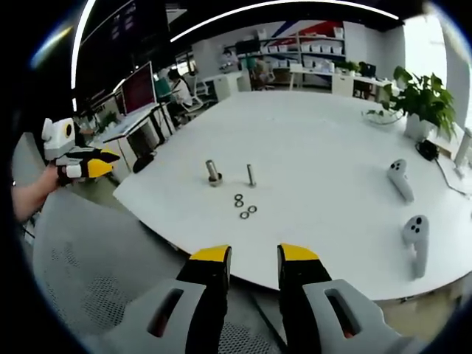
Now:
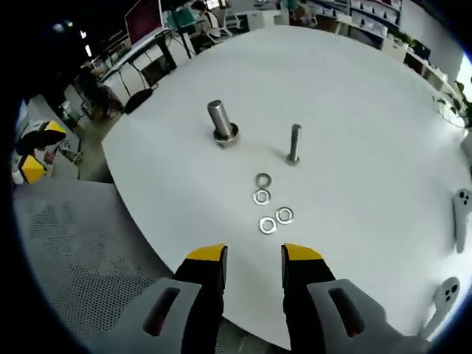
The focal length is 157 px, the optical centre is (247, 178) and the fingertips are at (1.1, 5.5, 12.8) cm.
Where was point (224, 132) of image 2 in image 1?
[214, 177]
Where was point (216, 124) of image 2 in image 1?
[210, 173]
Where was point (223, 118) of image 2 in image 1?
[213, 169]
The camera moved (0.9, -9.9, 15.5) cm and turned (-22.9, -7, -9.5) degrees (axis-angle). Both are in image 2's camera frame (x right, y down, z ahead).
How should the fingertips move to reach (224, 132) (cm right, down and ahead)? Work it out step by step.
Same point in image 1: (214, 177)
Lens distortion: too large to triangulate
Estimated depth ≈ 19.6 cm
Right of the camera ≈ -3.0 cm
Down from the camera ≈ -5.9 cm
From the fingertips = (right, down, depth) − fingertips = (-3.0, -5.9, 19.6) − (1.1, 5.5, 12.8) = (-4.1, -11.4, 6.8) cm
Would the fingertips close on that exact spot? no
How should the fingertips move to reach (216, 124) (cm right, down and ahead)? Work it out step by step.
Same point in image 1: (210, 173)
Lens distortion: too large to triangulate
Estimated depth ≈ 18.4 cm
Right of the camera ≈ -3.9 cm
Down from the camera ≈ -6.7 cm
From the fingertips = (right, down, depth) − fingertips = (-3.9, -6.7, 18.4) − (1.1, 5.5, 12.8) = (-5.0, -12.2, 5.6) cm
Would the fingertips close on that exact spot? no
